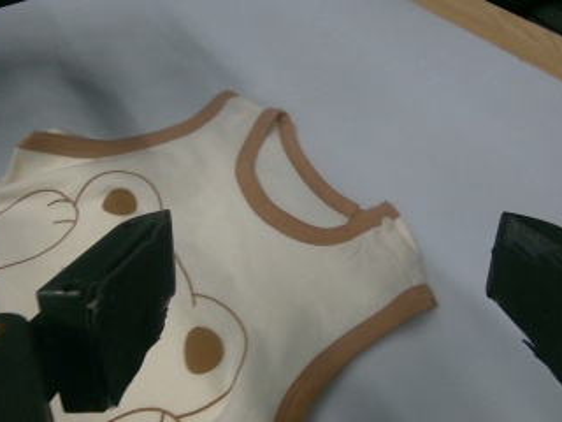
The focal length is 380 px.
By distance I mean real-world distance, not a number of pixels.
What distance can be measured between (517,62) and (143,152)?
1.039 feet

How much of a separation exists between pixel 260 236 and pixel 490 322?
0.441 ft

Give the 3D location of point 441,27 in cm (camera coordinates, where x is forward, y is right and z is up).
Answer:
(35.7, 15.3, 17.5)

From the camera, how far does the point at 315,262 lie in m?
0.22

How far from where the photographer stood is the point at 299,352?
0.19 meters

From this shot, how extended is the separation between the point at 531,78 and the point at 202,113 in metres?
0.27

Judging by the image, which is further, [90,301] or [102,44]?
[102,44]

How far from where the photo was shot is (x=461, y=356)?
187 millimetres

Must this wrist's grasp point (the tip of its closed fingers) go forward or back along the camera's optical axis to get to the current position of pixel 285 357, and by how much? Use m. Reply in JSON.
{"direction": "forward", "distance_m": 0.079}

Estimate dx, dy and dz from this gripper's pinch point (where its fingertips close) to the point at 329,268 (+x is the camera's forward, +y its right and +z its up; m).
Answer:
(0.106, 0.015, -0.026)

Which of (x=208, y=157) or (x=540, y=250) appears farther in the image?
(x=208, y=157)

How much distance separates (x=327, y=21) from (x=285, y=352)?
0.32 meters

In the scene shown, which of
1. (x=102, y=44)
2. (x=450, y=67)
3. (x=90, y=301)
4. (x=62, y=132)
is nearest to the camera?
(x=90, y=301)

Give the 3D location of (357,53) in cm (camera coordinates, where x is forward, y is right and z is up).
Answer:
(33.9, 6.9, 14.1)

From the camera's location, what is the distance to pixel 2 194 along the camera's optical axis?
0.26 m

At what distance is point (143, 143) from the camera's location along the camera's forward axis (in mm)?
278

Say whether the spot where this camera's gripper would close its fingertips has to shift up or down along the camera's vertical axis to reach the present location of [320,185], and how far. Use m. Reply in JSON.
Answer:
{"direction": "up", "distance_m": 0.023}

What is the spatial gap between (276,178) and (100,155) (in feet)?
0.39

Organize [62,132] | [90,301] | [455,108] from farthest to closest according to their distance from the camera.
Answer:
[455,108]
[62,132]
[90,301]

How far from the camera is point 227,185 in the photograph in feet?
0.84

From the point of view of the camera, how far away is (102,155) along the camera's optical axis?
10.31 inches

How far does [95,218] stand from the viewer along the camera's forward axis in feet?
0.80

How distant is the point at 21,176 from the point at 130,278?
0.24 metres

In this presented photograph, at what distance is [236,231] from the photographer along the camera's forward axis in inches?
9.31

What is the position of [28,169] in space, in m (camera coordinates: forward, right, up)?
(0.258, -0.168, 0.028)

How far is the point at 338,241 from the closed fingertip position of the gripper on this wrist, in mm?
118

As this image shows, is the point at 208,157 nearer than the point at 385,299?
No
